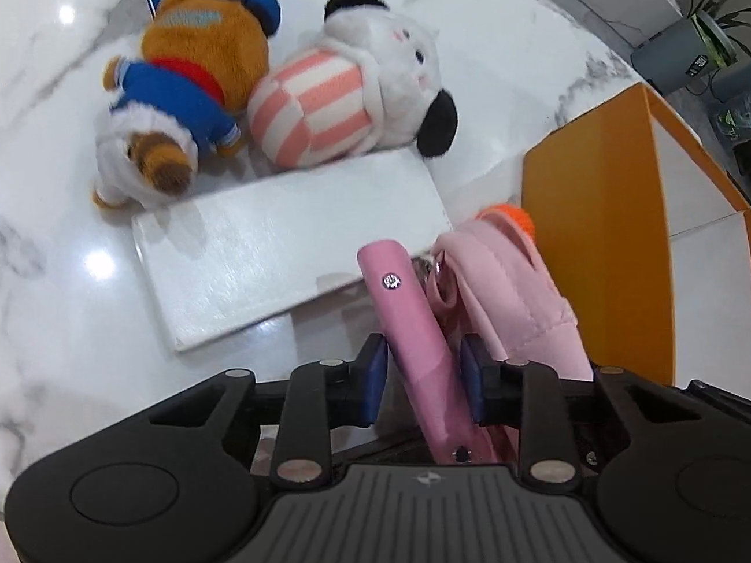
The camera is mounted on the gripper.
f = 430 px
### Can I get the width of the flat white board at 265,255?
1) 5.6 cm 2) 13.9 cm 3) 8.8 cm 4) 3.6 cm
1)

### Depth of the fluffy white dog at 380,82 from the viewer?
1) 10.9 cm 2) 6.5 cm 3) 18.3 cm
3)

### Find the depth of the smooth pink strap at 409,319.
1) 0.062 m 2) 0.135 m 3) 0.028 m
2)

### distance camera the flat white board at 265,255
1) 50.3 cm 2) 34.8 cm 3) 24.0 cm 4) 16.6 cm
4)

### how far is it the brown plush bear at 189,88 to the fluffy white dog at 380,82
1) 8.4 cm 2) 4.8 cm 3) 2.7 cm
1)

